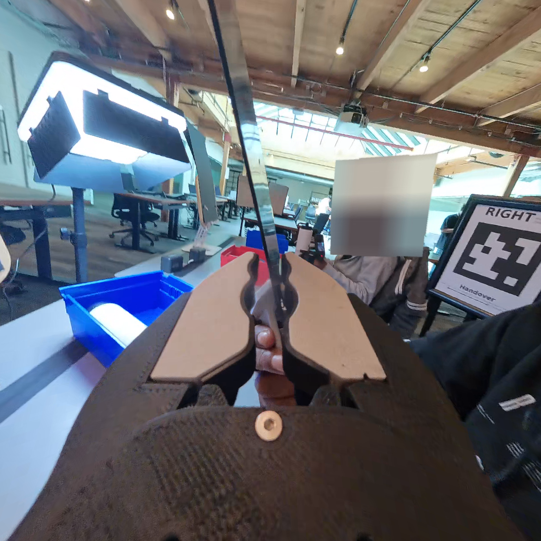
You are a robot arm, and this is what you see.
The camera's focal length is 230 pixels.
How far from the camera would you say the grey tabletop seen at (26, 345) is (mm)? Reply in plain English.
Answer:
From where the picture was taken, the grey tabletop seen at (26, 345) is about 418 mm away.
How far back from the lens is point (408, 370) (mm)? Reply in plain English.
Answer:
The estimated depth of point (408, 370) from the camera is 66 mm.
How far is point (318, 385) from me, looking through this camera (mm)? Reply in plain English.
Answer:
The distance between the lens and point (318, 385) is 68 mm.
